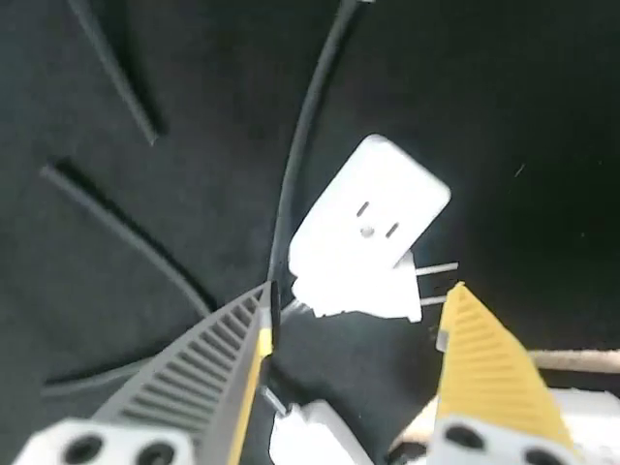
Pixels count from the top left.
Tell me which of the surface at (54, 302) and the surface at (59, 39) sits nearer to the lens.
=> surface at (59, 39)
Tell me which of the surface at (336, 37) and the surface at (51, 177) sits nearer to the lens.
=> surface at (336, 37)
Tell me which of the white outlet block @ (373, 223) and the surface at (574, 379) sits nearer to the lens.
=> white outlet block @ (373, 223)
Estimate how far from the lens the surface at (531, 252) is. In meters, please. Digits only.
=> 0.159
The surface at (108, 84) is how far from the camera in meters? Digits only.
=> 0.146
